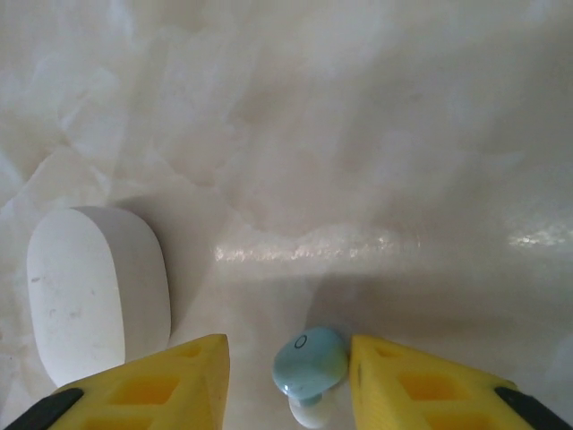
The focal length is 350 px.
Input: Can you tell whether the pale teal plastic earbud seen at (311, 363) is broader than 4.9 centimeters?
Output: No
